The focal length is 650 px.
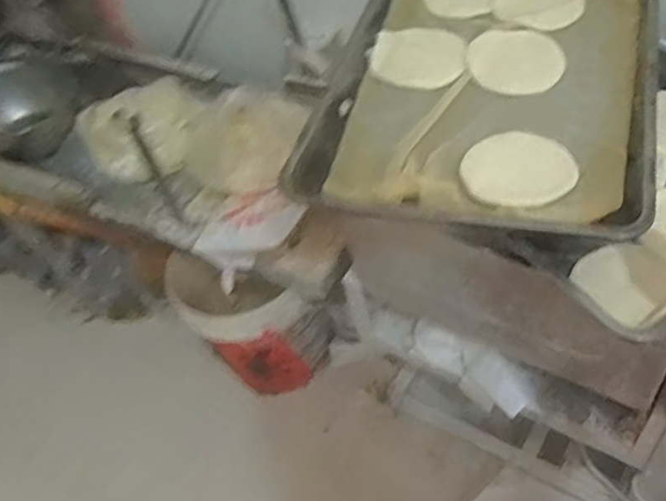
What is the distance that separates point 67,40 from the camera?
1.495 metres

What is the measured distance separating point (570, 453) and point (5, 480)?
134.7 centimetres

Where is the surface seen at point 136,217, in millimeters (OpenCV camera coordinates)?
(-307, -51, 1162)

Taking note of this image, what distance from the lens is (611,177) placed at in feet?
2.139

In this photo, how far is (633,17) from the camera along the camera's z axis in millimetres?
815

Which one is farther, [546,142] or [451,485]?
[451,485]

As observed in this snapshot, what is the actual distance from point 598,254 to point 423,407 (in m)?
0.805

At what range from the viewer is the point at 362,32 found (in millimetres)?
882

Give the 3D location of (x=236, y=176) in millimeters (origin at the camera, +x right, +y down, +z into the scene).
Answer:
(-157, -129, 1221)

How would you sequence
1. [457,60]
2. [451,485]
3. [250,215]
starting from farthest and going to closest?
[451,485], [250,215], [457,60]

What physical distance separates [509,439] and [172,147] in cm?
84.3

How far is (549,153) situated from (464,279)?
0.673 feet

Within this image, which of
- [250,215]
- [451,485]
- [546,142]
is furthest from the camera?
[451,485]

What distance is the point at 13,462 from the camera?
1.754 m

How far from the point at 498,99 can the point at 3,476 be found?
154.0 centimetres

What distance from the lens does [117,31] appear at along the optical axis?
1483 millimetres

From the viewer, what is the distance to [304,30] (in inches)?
48.67

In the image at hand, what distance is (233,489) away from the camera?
1511 mm

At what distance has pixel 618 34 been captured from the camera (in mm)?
807

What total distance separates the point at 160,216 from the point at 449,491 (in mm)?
755

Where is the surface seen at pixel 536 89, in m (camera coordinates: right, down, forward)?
(0.256, -0.199, 0.781)
